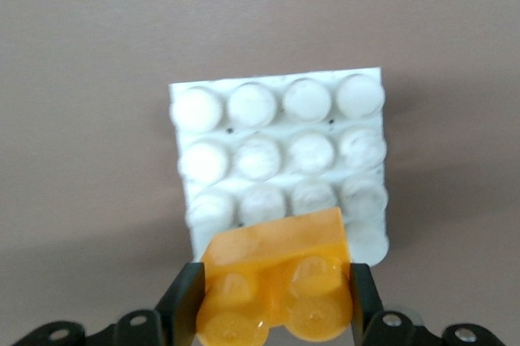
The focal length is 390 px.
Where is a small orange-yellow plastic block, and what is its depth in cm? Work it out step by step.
Position in the image: (276, 273)
Endpoints: (204, 299), (349, 270)
Apparent size = √((349 - 204)² + (299 - 270)²) = 148 px
True size ≈ 5.2 cm
Depth = focal length · true size / apparent size = 390 · 5.2 / 148 = 13.7 cm
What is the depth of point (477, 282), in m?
0.286
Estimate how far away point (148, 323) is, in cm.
11.1
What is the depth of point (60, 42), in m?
0.230
